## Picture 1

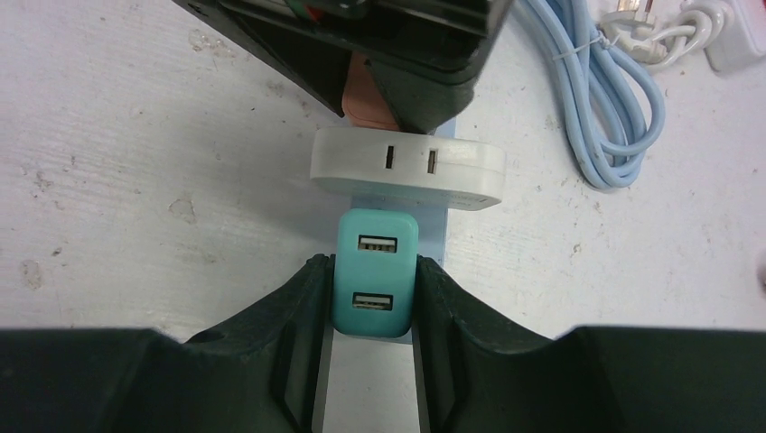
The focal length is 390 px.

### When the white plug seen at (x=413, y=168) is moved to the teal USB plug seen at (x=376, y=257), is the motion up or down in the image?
down

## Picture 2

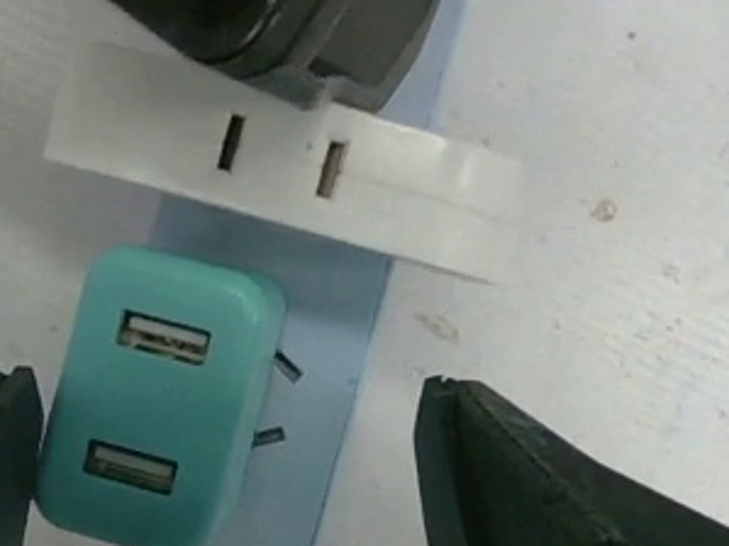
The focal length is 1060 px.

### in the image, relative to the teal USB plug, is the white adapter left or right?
right

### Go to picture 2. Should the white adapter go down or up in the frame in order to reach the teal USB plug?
down

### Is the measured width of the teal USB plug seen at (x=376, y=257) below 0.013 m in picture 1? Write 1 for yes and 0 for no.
0

